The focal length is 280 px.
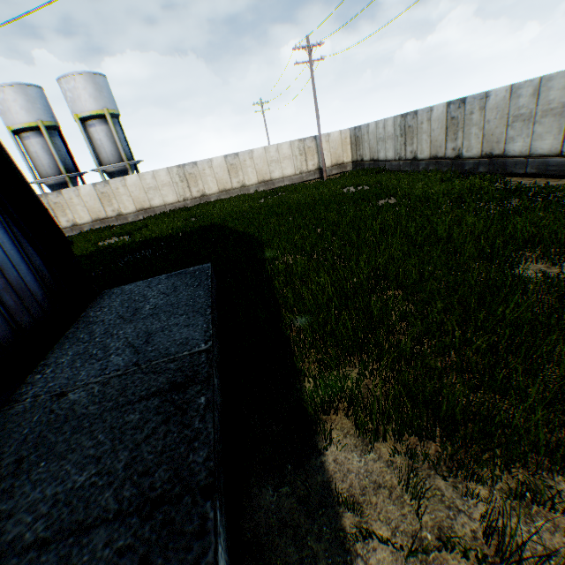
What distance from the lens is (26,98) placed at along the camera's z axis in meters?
24.8

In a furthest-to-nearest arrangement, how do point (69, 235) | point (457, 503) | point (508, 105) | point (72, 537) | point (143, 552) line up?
point (69, 235) > point (508, 105) > point (457, 503) > point (72, 537) > point (143, 552)

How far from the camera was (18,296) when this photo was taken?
5430 mm

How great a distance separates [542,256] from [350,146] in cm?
2436

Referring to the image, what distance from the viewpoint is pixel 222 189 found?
84.3 ft

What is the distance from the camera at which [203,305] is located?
228 inches

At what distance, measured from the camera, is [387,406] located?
335 cm

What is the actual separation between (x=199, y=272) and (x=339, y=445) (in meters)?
5.69

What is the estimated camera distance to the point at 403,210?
10.0 meters

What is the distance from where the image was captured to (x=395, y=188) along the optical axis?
15.6m

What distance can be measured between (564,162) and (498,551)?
14497 millimetres

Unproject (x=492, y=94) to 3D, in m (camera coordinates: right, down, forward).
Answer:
(9.66, -8.68, 13.02)

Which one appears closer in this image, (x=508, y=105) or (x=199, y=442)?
(x=199, y=442)

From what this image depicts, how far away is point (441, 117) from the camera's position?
16031 mm

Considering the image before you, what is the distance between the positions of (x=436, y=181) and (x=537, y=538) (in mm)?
14058

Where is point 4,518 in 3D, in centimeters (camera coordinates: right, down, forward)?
(-256, 218, 260)

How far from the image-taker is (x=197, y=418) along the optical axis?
322cm

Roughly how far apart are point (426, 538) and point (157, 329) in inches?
187

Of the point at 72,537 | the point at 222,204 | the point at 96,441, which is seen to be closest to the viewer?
the point at 72,537

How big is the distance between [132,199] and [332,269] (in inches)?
930

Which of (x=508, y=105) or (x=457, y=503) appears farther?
(x=508, y=105)

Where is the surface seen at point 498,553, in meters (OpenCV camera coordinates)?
(1.68, 2.11, 2.20)

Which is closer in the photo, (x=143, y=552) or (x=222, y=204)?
(x=143, y=552)
